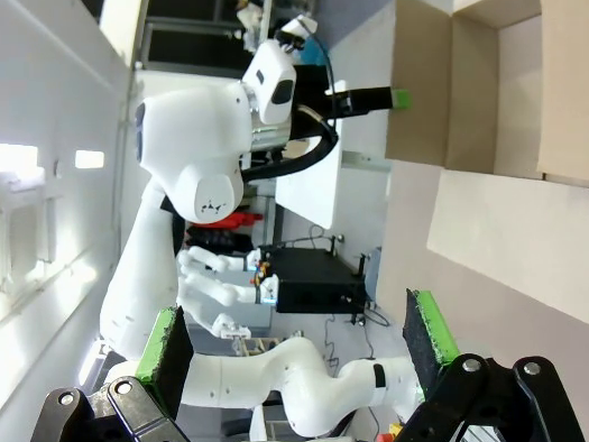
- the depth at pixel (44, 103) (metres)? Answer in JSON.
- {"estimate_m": 2.31}
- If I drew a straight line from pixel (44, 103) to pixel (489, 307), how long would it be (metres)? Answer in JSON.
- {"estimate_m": 2.79}
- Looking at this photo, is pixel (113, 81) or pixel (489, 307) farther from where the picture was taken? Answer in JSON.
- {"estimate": "pixel (113, 81)"}
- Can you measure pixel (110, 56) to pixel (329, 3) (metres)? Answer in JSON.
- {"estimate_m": 2.35}
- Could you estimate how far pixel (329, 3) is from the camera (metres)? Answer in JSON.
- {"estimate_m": 3.91}
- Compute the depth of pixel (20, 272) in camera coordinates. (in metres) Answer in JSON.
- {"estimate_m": 2.09}
